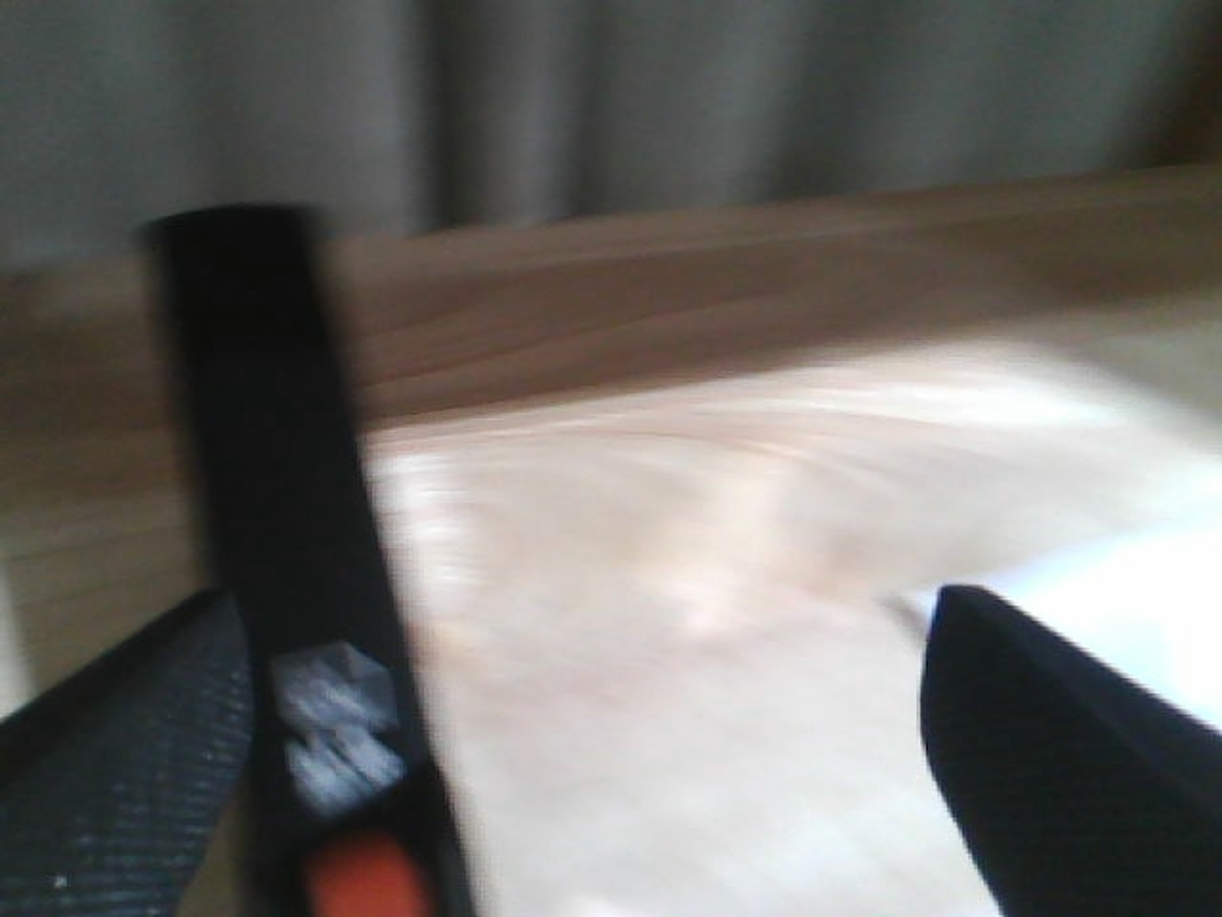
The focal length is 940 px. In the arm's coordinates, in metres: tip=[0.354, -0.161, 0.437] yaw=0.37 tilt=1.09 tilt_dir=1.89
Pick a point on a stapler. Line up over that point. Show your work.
Stapler: pixel (268, 533)
Spot straight below the gripper: (533, 880)
Gap right in the picture ≈ -0.055 m
Gap up in the picture ≈ 0.044 m
Picture right, in the arm's axes = (cos(yaw), sin(yaw)) = (cos(0.37), sin(0.37)) = (0.932, 0.362)
Picture up, in the arm's axes = (-sin(yaw), cos(yaw)) = (-0.362, 0.932)
Move = gap right × picture right + gap up × picture up = -0.055 × (0.932, 0.362) + 0.044 × (-0.362, 0.932) = (-0.067, 0.021) m
New position = tip + move = (0.354, -0.161) + (-0.067, 0.021) = (0.287, -0.140) m
Length of the move = √((-0.067)² + 0.021²) = 0.070 m
Lined up already (within 0.02 m)? 0.070 ≥ 0.02, so no
